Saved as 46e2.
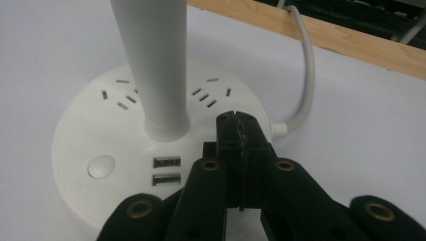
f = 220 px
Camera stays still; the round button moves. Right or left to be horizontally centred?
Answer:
right
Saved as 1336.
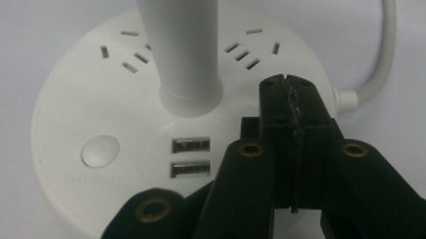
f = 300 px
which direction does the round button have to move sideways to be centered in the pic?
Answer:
right
